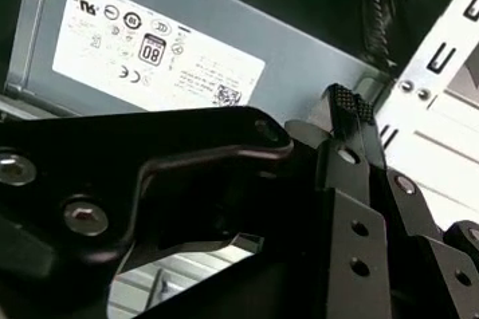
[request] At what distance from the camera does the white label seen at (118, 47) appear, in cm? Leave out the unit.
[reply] 20.8
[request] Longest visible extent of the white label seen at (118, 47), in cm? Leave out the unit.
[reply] 7.7
